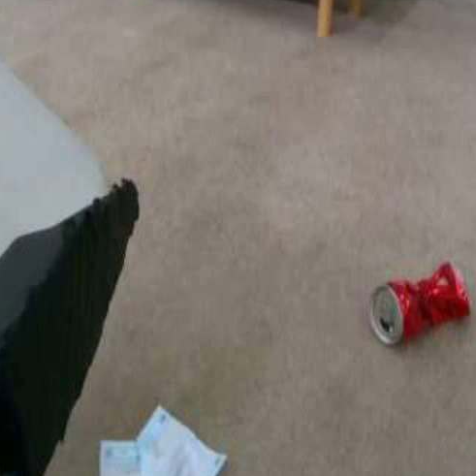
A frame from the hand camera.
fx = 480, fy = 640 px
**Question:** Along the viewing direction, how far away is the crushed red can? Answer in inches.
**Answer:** approximately 22.4 inches

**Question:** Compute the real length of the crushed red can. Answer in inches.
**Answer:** approximately 4.7 inches

